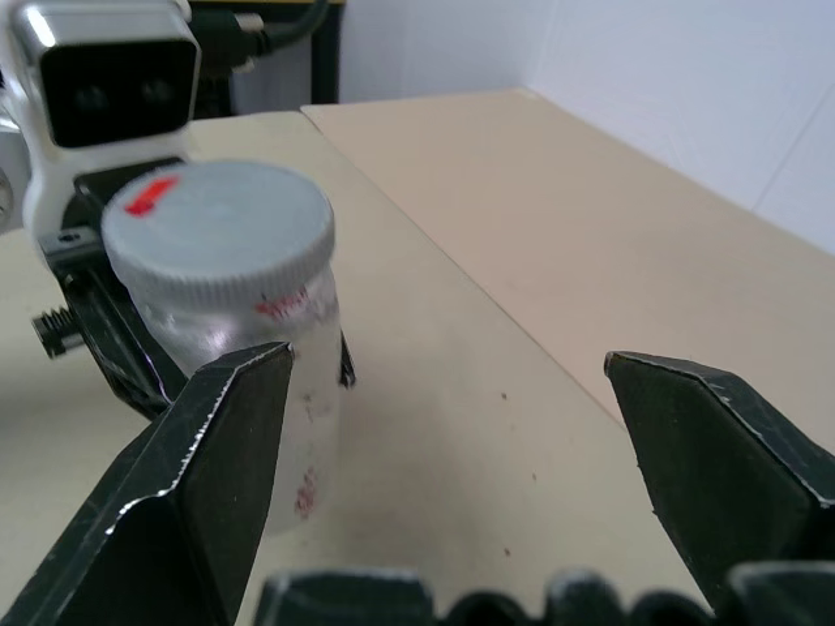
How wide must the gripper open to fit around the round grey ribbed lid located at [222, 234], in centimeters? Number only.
4.9
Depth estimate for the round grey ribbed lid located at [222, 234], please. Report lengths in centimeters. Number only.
10.8
